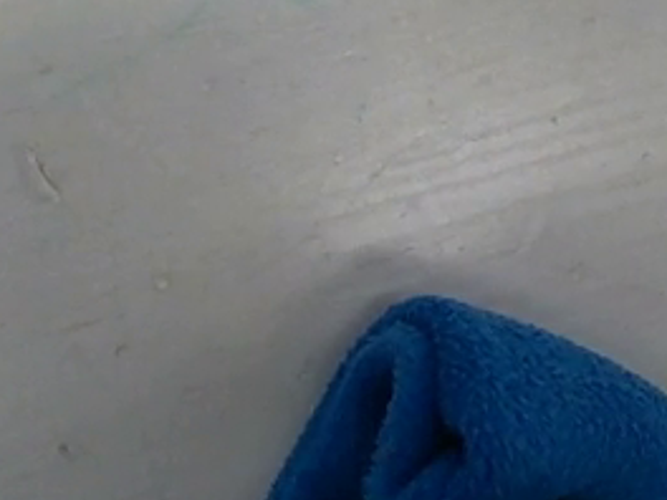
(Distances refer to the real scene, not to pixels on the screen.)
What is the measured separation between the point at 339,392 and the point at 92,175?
0.043 metres

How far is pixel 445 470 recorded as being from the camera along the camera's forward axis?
0.129 metres

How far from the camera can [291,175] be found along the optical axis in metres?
0.140

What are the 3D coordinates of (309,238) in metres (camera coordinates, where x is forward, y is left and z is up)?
(0.143, 0.003, 0.001)

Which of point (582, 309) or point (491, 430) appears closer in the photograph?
point (491, 430)

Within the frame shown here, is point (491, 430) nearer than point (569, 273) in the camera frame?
Yes

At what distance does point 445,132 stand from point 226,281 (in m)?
0.037

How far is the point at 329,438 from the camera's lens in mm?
140

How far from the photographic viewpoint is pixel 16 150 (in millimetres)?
133

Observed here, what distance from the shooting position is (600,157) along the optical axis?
5.85 inches

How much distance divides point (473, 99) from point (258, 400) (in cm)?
5.3

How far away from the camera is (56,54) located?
132mm

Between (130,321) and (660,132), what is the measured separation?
83 millimetres

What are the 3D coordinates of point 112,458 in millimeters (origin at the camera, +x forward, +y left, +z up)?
(144, 30, -29)

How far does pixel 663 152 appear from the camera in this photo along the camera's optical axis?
150 millimetres

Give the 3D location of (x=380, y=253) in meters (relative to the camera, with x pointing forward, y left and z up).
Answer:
(0.145, -0.007, -0.001)

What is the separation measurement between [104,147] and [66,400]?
0.113ft

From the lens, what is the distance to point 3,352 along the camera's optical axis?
138mm

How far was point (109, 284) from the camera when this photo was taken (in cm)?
13.9

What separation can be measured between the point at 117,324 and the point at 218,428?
0.068 feet
